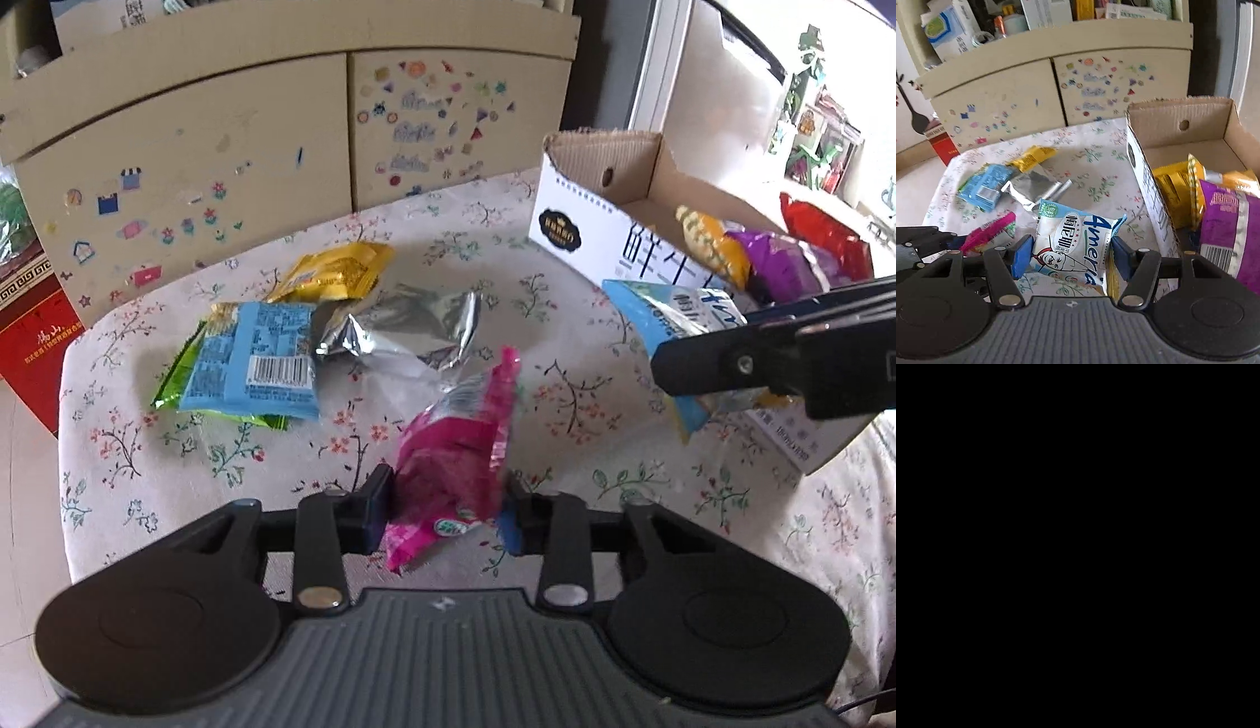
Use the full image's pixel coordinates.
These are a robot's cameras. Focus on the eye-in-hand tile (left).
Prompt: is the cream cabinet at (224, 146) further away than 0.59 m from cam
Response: No

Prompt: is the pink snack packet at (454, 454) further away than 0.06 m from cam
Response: Yes

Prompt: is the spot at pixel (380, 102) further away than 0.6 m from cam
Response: No

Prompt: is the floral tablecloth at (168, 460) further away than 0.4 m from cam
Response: No

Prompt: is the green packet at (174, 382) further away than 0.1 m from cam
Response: Yes

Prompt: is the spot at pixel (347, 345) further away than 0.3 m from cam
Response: No

